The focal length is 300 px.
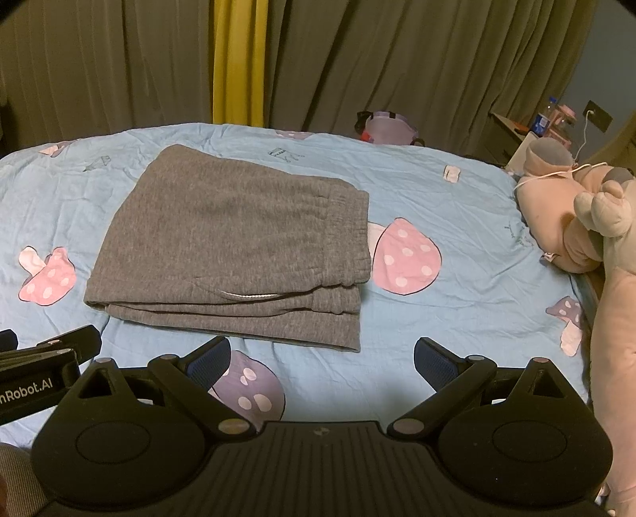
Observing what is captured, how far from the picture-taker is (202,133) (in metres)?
0.505

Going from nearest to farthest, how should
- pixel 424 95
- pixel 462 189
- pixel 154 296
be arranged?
pixel 154 296
pixel 462 189
pixel 424 95

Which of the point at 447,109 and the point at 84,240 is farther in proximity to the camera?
the point at 447,109

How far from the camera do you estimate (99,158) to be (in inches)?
16.22

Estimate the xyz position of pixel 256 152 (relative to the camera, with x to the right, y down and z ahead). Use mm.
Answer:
(-123, -217, 491)

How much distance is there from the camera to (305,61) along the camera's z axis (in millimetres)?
912

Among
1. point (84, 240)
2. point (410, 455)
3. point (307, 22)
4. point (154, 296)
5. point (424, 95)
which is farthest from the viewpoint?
point (424, 95)

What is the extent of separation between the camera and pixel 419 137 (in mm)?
1208

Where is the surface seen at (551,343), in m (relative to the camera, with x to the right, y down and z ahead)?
(0.346, 0.108, 0.341)

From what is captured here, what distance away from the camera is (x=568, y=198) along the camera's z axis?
0.420 m

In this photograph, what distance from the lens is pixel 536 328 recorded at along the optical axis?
14.14 inches

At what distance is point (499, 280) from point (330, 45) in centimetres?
100.9

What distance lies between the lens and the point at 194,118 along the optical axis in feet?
3.264

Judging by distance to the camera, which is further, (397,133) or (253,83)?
(397,133)

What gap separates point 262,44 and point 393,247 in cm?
91.0

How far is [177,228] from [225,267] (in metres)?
0.086

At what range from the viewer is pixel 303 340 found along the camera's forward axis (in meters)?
0.293

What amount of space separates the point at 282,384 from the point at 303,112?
1.137 metres

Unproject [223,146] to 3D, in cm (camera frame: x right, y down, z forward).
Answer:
(-18.7, -23.4, 48.8)

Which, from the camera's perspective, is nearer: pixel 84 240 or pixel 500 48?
pixel 84 240

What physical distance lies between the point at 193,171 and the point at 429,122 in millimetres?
1154

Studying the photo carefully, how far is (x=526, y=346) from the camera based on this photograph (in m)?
0.334

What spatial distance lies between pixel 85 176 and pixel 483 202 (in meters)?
0.757
